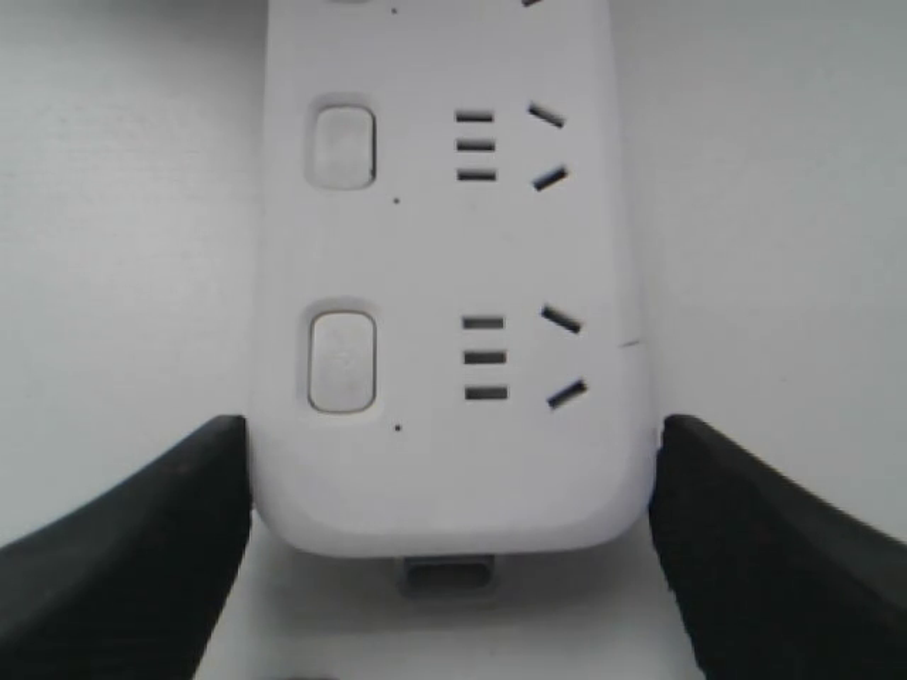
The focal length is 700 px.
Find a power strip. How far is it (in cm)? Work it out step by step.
Location: (451, 390)
Edges: (261, 278), (632, 278)
Apparent size = 632 - 261 = 371 px
True size ≈ 6.9 cm
Distance = focal length * true size / apparent size = 700 * 6.9 / 371 = 13.0 cm
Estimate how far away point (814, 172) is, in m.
0.178
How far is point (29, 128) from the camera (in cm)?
16.3
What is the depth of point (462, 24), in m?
0.147
